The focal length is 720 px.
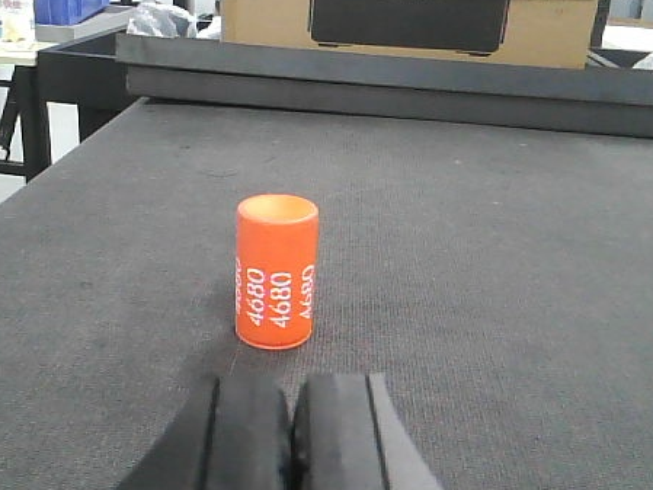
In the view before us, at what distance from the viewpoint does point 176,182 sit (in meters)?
0.65

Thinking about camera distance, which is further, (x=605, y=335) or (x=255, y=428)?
(x=605, y=335)

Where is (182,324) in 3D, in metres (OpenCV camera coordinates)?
(-0.087, 0.048, 0.431)

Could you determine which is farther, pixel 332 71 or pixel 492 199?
pixel 332 71

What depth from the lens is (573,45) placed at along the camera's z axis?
0.91m

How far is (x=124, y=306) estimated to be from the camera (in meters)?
0.45

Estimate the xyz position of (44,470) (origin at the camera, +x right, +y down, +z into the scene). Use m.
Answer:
(-0.124, 0.099, 0.315)

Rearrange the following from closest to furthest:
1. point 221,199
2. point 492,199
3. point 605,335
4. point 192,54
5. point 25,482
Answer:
1. point 25,482
2. point 605,335
3. point 221,199
4. point 492,199
5. point 192,54

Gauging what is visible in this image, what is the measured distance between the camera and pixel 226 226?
0.57m

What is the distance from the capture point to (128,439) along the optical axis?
0.34m

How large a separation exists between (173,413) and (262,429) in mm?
301

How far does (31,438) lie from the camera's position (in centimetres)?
33.2

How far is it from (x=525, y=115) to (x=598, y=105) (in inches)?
3.43

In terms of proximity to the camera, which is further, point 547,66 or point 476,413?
point 547,66

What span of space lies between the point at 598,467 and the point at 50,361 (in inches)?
11.16

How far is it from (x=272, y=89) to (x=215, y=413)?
2.765 ft

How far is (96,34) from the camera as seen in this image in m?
1.55

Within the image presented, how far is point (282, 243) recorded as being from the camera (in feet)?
1.27

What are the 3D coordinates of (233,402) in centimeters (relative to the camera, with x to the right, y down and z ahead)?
(-1.3, 2.2, 10.1)

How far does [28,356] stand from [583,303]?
1.175 ft

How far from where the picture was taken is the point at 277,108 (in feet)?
3.02

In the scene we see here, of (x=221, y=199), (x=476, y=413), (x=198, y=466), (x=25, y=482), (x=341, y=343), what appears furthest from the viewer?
(x=221, y=199)

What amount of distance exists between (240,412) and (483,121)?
34.45 inches
